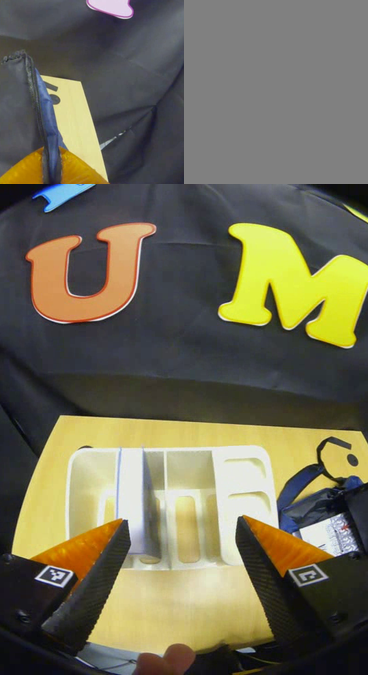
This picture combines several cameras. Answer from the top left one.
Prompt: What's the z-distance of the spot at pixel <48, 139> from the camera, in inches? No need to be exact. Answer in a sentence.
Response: Along the camera's viewing axis, the spot at pixel <48, 139> is 5 inches out.

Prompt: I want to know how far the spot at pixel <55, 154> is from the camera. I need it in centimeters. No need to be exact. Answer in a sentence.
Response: The camera sees the spot at pixel <55, 154> at a depth of 12 centimeters.

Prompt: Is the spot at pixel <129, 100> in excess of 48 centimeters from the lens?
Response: Yes

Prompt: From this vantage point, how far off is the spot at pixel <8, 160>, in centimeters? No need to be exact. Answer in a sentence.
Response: From where the picture was taken, the spot at pixel <8, 160> is about 13 centimeters away.

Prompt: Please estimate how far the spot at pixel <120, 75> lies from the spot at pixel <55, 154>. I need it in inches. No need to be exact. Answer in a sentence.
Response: From the spot at pixel <120, 75> to the spot at pixel <55, 154> it is 24 inches.

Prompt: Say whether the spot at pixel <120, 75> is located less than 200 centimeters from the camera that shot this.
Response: Yes

